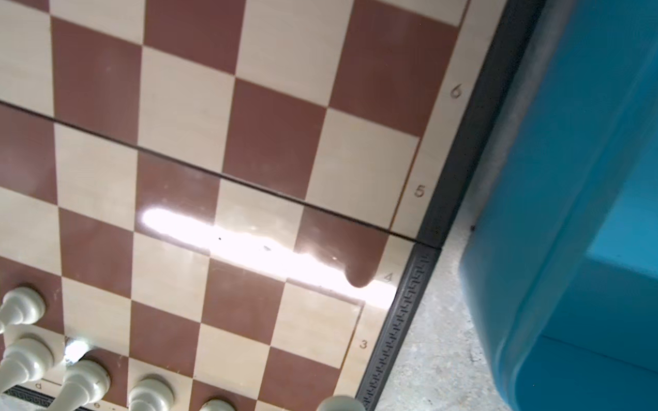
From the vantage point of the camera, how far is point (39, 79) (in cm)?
12.7

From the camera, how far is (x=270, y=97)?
11.7 centimetres

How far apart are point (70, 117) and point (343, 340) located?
0.127m

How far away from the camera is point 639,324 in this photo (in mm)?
134

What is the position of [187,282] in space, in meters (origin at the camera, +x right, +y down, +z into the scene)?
(-0.057, 0.030, 0.142)

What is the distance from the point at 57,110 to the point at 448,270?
15.6 centimetres

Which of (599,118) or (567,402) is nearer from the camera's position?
(599,118)

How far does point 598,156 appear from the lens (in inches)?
2.92

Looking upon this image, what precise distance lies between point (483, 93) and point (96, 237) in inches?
5.91

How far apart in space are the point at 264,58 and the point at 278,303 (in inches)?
3.30

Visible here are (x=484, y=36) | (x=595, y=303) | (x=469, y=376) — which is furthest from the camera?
(x=469, y=376)

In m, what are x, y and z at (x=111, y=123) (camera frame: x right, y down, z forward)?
(-0.076, -0.026, 0.127)

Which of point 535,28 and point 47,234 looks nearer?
point 535,28

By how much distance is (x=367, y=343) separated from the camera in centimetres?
13.8

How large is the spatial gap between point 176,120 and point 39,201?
6.9 cm

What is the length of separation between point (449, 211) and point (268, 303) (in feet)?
0.253

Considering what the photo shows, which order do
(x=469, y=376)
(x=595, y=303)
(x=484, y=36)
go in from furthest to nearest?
(x=469, y=376), (x=595, y=303), (x=484, y=36)

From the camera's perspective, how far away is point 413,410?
165mm

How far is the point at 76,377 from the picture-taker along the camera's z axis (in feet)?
0.509

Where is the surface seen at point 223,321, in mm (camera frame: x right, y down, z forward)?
(-44, 46, 145)

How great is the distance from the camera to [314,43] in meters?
0.111

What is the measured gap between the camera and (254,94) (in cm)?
11.8

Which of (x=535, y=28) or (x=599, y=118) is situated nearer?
(x=599, y=118)
